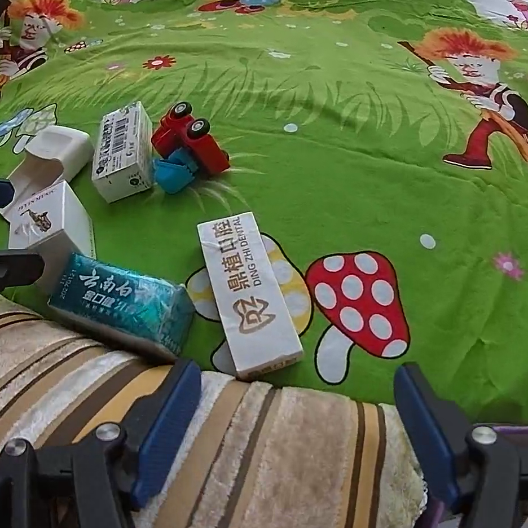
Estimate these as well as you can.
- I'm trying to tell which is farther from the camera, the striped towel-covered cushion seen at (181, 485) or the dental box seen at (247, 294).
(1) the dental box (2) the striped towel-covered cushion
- 1
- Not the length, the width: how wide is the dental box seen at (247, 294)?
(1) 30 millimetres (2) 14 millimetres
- 1
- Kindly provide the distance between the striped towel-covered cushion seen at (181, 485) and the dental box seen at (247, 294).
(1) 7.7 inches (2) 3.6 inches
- 2
